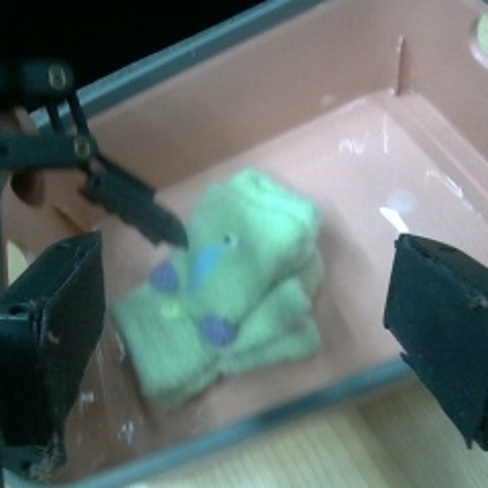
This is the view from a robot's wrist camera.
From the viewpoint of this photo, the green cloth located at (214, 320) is 20 cm away.
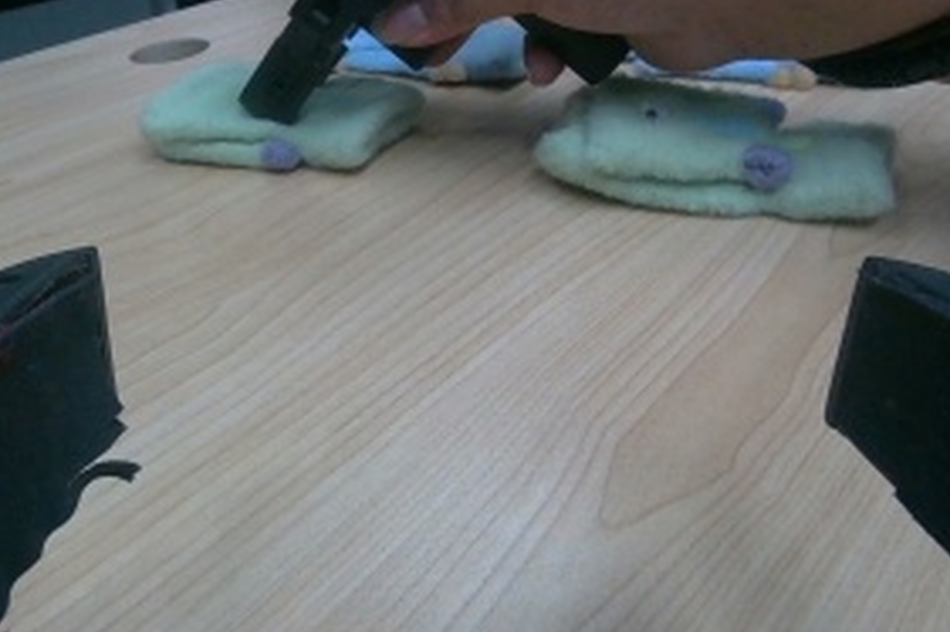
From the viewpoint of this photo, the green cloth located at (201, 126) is 31 cm away.
